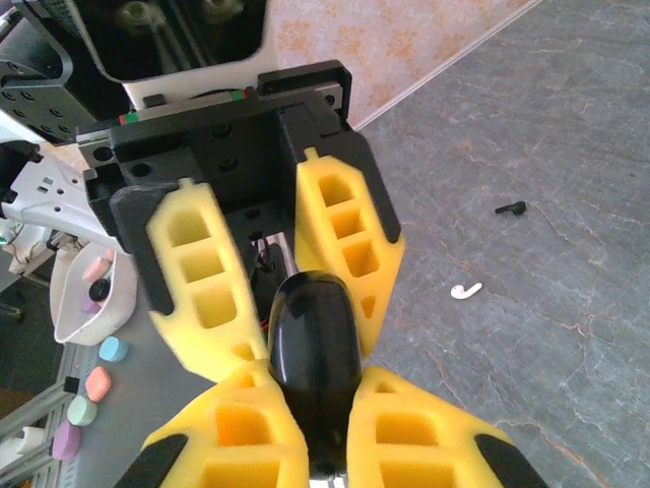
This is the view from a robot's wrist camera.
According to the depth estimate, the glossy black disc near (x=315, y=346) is 8.2 centimeters from the camera.
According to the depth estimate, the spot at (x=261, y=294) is 51.8 centimeters from the camera.
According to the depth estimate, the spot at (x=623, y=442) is 30.2 centimeters from the camera.
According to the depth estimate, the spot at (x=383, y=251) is 12.3 centimeters from the camera.
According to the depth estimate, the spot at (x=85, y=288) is 85.1 centimeters from the camera.
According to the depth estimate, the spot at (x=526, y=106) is 51.1 centimeters from the camera.
